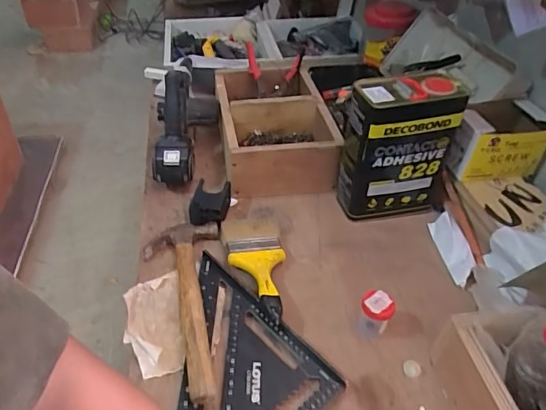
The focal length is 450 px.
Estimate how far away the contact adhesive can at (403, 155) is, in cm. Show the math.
Opposite edges: (401, 74), (401, 214)
Physical size parallel to the image plane ≈ 24.7 cm
Size in pixels = 214 - 74 = 140 px
Distance = focal length · physical size / size in pixels = 450 · 24.7 / 140 = 79.4 cm
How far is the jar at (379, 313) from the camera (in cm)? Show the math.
Opposite edges: (373, 289), (373, 337)
Physical size parallel to the image plane ≈ 6.8 cm
Size in pixels = 337 - 289 = 48 px
Distance = focal length · physical size / size in pixels = 450 · 6.8 / 48 = 63.8 cm
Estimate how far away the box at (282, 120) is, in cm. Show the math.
Opposite edges: (276, 61), (276, 196)
Physical size parallel to the image plane ≈ 29.2 cm
Size in pixels = 196 - 61 = 135 px
Distance = focal length · physical size / size in pixels = 450 · 29.2 / 135 = 97.3 cm
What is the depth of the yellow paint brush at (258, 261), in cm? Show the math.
Opposite edges: (253, 219), (279, 318)
Physical size parallel to the image plane ≈ 16.7 cm
Size in pixels = √((279 - 253)² + (318 - 219)²) = 102 px
Distance = focal length · physical size / size in pixels = 450 · 16.7 / 102 = 73.7 cm
